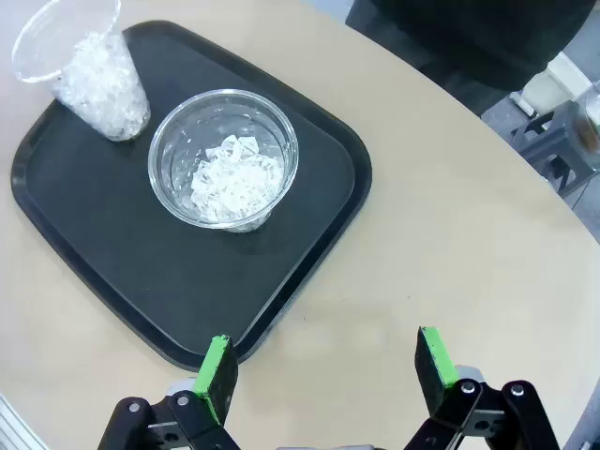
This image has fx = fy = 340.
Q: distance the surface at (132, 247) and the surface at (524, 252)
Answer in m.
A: I'd say 0.377 meters.
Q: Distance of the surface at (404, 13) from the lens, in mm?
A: The depth is 395 millimeters.
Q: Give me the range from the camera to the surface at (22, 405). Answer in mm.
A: The depth is 269 millimeters.
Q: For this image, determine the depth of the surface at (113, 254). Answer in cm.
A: I'd say 29.5 centimeters.
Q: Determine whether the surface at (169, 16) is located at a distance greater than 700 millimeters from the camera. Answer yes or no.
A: No.
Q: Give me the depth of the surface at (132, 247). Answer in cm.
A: It's roughly 29.6 centimeters from the lens.
